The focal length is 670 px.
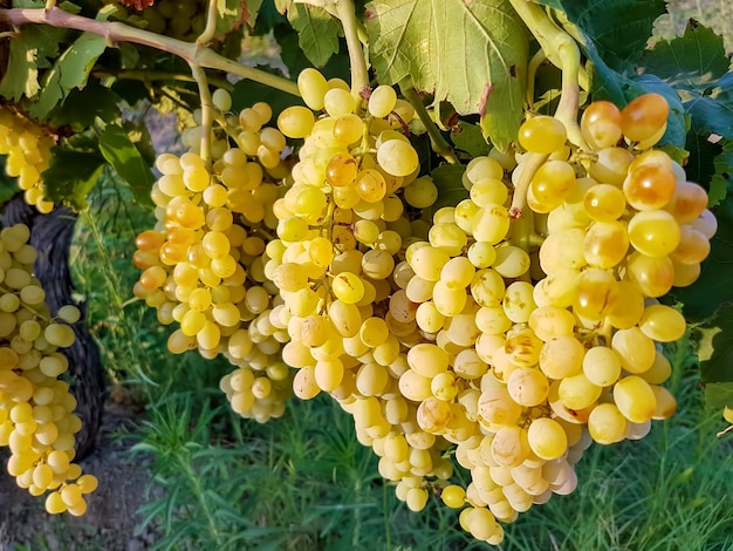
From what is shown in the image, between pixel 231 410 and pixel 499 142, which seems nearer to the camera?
pixel 499 142

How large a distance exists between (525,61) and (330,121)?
13 centimetres

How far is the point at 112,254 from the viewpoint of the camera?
1.81 meters

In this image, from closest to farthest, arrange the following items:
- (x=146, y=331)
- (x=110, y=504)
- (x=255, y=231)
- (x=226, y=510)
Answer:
(x=255, y=231), (x=226, y=510), (x=110, y=504), (x=146, y=331)

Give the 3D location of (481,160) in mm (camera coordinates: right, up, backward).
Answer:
(76, 76, -441)

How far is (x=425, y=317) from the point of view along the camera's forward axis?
0.42m

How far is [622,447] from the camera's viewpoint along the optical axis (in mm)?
1425

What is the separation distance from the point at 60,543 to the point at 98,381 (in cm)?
32

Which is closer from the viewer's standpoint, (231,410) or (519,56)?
(519,56)

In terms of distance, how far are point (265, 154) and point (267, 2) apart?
35cm

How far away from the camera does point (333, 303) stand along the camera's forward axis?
1.46 ft

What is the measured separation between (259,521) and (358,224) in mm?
971

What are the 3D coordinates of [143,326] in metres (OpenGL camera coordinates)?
(-0.60, -0.14, -1.82)

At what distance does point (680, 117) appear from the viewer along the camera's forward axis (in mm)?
404

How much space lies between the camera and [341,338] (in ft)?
1.51

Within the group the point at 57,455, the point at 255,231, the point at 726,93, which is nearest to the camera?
the point at 726,93

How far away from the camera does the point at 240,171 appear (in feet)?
1.87

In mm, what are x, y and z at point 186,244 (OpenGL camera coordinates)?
(-153, 26, -570)

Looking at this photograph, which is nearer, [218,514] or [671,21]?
[218,514]

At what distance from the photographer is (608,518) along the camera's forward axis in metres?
1.16

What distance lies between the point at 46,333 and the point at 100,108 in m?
0.29

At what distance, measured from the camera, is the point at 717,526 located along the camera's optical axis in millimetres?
1075

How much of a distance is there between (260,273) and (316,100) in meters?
0.19
